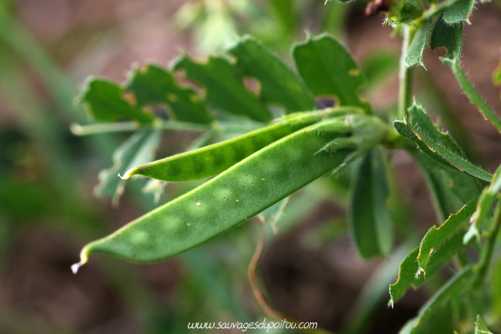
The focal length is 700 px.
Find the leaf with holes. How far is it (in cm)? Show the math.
Position in the image: (224, 86)
Endpoints: (181, 56), (270, 119)
Apparent size = sqrt((270 - 181)**2 + (119 - 56)**2) = 109 px
Real size ~ 1.9 cm
Depth = focal length * real size / apparent size = 700 * 1.9 / 109 = 12.2 cm
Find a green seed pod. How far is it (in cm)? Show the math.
Position in the image: (224, 199)
Endpoints: (74, 271), (336, 135)
Apparent size = sqrt((336 - 74)**2 + (271 - 135)**2) = 295 px
Real size ~ 3.8 cm
Depth = focal length * real size / apparent size = 700 * 3.8 / 295 = 9.0 cm
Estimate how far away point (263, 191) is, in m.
0.092
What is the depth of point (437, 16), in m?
0.099
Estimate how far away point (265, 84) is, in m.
0.121
